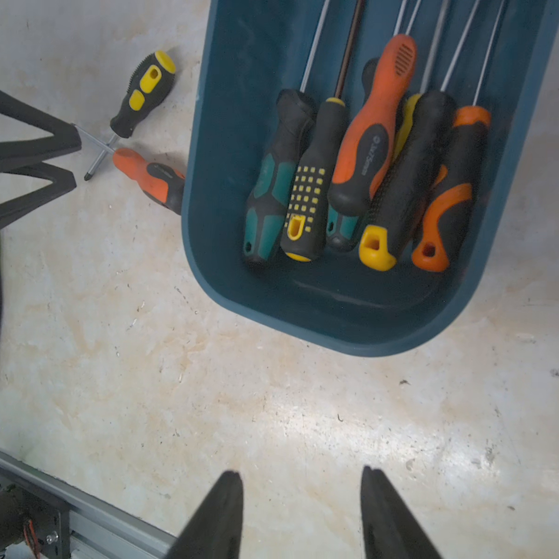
(1) After going 2 inches forward, am I still short of the orange-and-black screwdriver at pixel x=446, y=216? Write 1 for yes and 0 for no.
Solution: 1
(2) left/right + up/down from the tool axis to the orange-and-black screwdriver at pixel x=446, y=216
(Unit: inches)
Solution: 2.9 inches to the right / 2.0 inches up
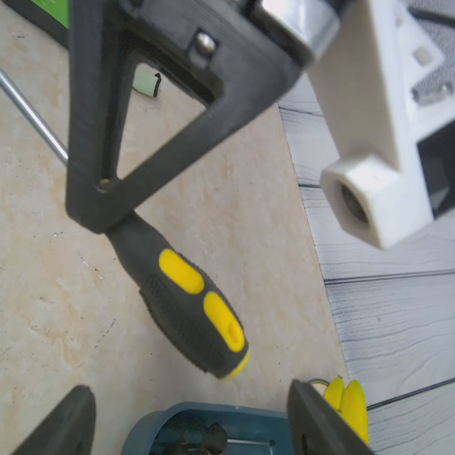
(3) After going 1 inch forward, am I still short of the black-and-yellow screwdriver? Write 1 for yes and 0 for no.
Solution: 0
(4) left/right + up/down from the tool axis to the black-and-yellow screwdriver
(Unit: inches)
Solution: 0.0 inches to the left / 0.6 inches up
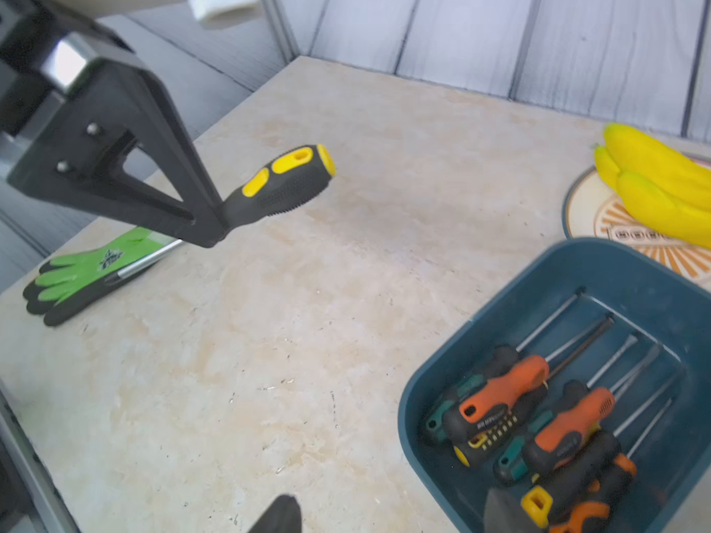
(5) After going 3.3 inches forward, am I still short of the dark teal storage box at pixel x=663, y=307? Write 1 for yes and 0 for no.
Solution: 1
